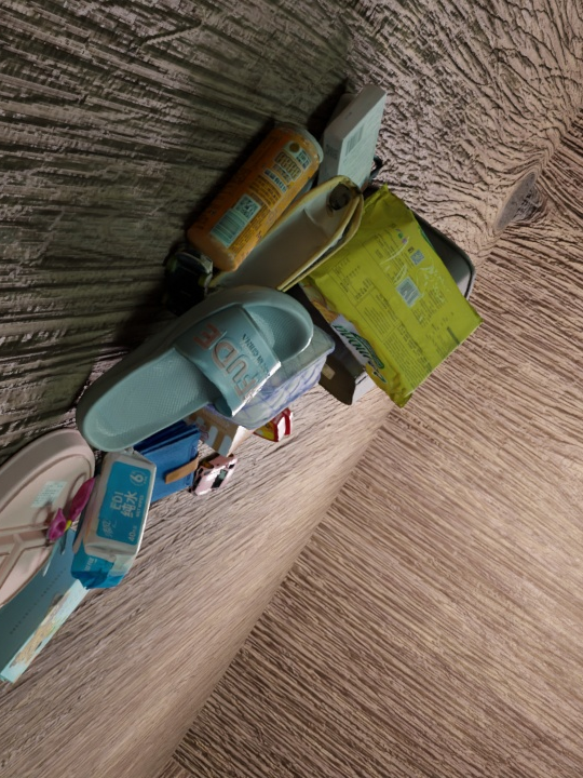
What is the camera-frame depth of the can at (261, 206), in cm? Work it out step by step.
Edge pixels: (309, 132), (205, 256)
Actual size parallel to the image plane ≈ 15.2 cm
Apparent size = √((309 - 205)² + (256 - 132)²) = 162 px
Focal length ≈ 990 px
Distance = focal length · actual size / apparent size = 990 · 15.2 / 162 = 92.9 cm
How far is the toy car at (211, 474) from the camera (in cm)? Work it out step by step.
Edge pixels: (192, 493), (235, 455)
Actual size parallel to the image plane ≈ 8.8 cm
Apparent size = √((235 - 192)² + (493 - 455)²) = 57 px
Distance = focal length · actual size / apparent size = 990 · 8.8 / 57 = 152.8 cm
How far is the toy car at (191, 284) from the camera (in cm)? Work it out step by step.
Edge pixels: (182, 243), (182, 314)
Actual size parallel to the image plane ≈ 6.7 cm
Apparent size = 314 - 243 = 71 px
Distance = focal length · actual size / apparent size = 990 · 6.7 / 71 = 93.4 cm
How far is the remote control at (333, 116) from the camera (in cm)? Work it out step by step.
Edge pixels: (345, 90), (295, 201)
Actual size parallel to the image plane ≈ 13.6 cm
Apparent size = √((345 - 295)² + (201 - 90)²) = 122 px
Distance = focal length · actual size / apparent size = 990 · 13.6 / 122 = 110.4 cm
